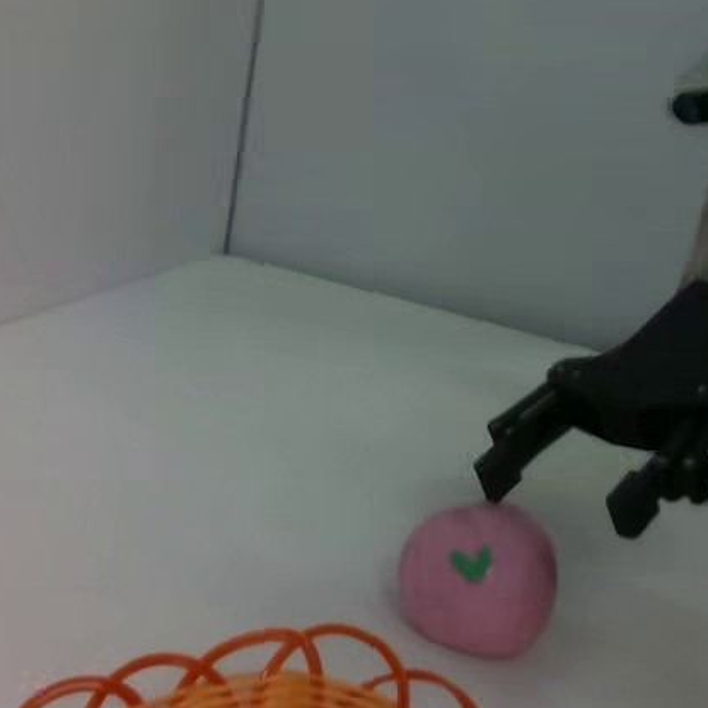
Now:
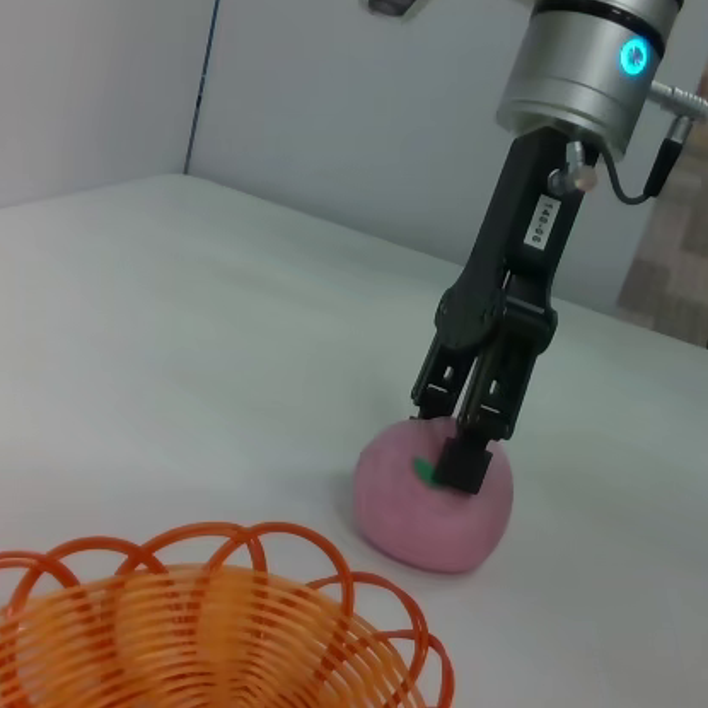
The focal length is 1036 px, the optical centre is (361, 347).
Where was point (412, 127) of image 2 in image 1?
[442, 194]
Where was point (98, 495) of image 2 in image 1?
[158, 597]
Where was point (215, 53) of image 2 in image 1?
[248, 137]
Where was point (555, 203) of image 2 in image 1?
moved
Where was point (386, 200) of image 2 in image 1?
[422, 266]
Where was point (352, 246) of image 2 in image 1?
[392, 314]
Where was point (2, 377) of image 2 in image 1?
[62, 481]
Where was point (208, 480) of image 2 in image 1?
[263, 573]
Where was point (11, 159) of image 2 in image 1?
[60, 260]
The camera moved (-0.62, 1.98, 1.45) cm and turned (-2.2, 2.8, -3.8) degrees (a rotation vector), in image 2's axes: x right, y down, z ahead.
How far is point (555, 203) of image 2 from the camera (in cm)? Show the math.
Match in image 1: it moved, so can't triangulate
Depth ≈ 36.9 cm
